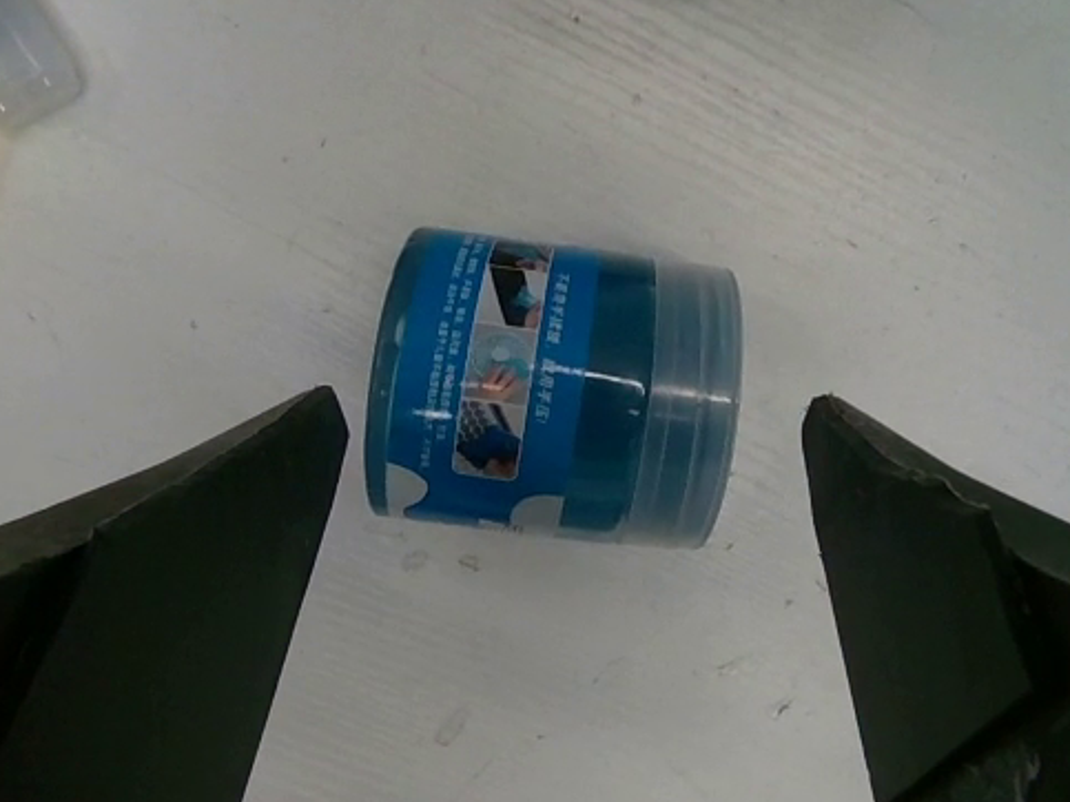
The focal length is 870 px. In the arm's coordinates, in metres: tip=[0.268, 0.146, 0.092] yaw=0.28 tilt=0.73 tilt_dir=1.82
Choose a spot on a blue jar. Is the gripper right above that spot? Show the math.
Blue jar: at (559, 415)
Going straight down, the gripper lands at: (572, 396)
Gap right in the picture ≈ -0.003 m
Gap up in the picture ≈ -0.003 m
Picture right, in the arm's axes = (cos(yaw), sin(yaw)) = (cos(0.28), sin(0.28)) = (0.961, 0.276)
Picture up, in the arm's axes = (-sin(yaw), cos(yaw)) = (-0.276, 0.961)
Move = gap right × picture right + gap up × picture up = -0.003 × (0.961, 0.276) + (-0.003) × (-0.276, 0.961) = (-0.002, -0.004) m
Goal = tip + move = (0.268, 0.146) + (-0.002, -0.004) = (0.266, 0.142) m
Distance to move = √((-0.002)² + (-0.004)²) = 0.004 m
Lined up (within 0.02 m)? 0.004 < 0.02, so yes
